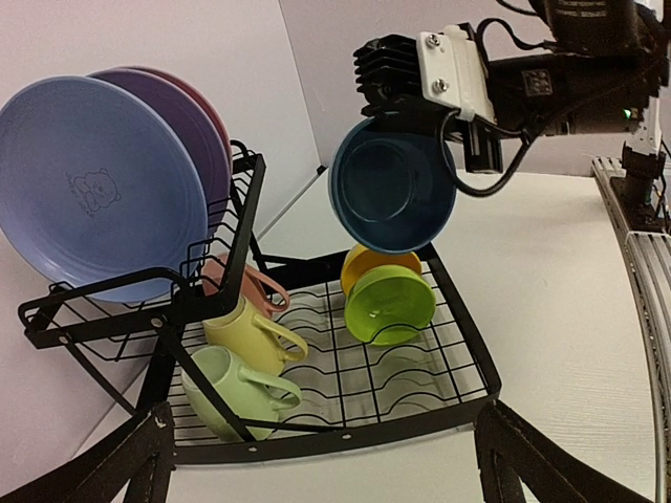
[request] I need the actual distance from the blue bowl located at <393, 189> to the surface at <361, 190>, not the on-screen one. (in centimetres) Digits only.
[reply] 3.2
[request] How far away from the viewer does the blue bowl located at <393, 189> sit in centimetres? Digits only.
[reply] 31.1
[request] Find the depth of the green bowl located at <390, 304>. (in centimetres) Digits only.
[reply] 42.8
